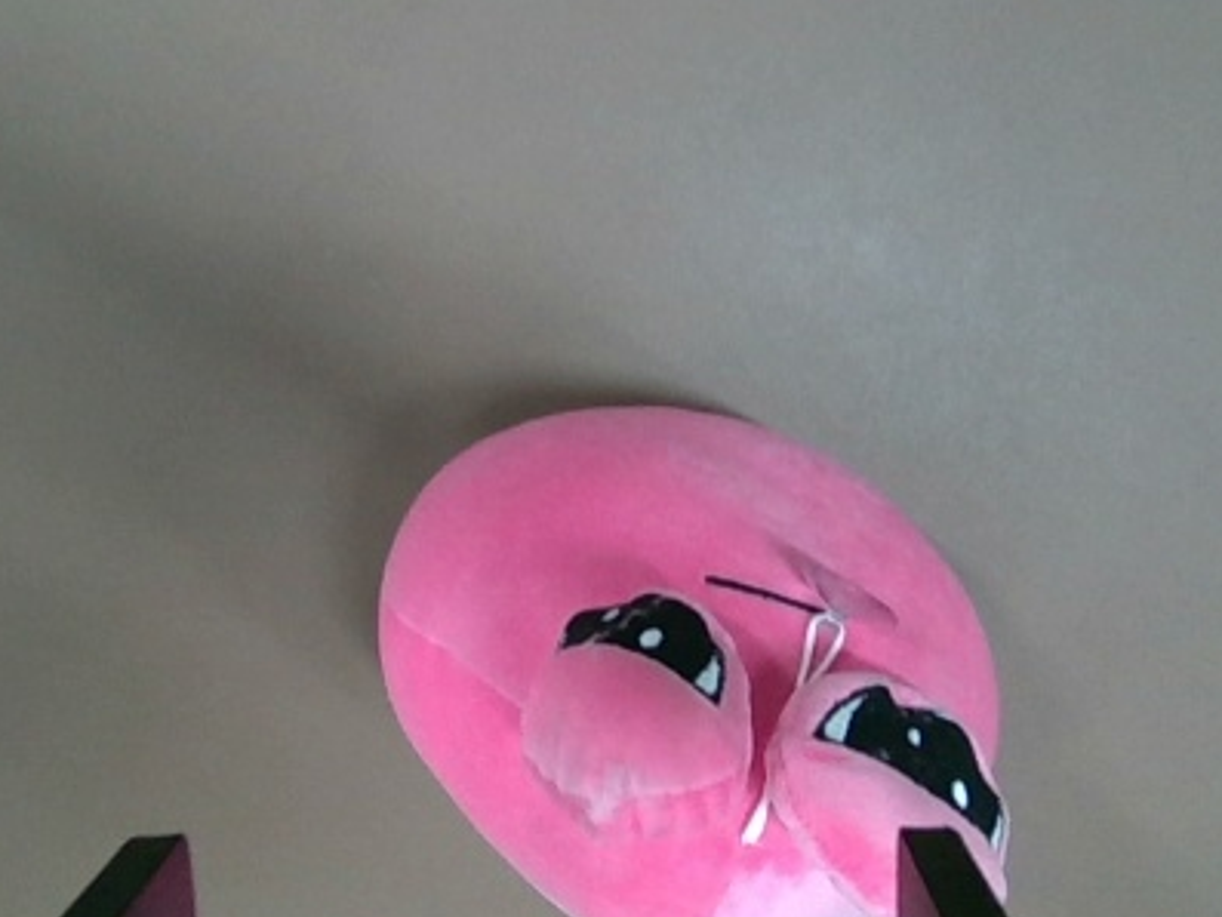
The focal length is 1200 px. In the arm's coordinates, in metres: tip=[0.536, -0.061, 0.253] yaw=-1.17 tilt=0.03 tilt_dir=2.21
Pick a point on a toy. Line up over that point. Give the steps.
Toy: at (666, 678)
Spot straight below the gripper: (582, 665)
Gap right in the image ≈ 0.017 m
Gap up in the image ≈ -0.002 m
Image right, in the arm's axes = (cos(yaw), sin(yaw)) = (cos(-1.17), sin(-1.17)) = (0.390, -0.921)
Image up, in the arm's axes = (-sin(yaw), cos(yaw)) = (0.921, 0.390)
Move = gap right × image right + gap up × image up = 0.017 × (0.390, -0.921) + (-0.002) × (0.921, 0.390) = (0.005, -0.016) m
Goal = tip + move = (0.536, -0.061) + (0.005, -0.016) = (0.541, -0.077) m
Distance to move = √(0.005² + (-0.016)²) = 0.017 m
Lined up before moving (within 0.02 m)? 0.017 < 0.02, so yes
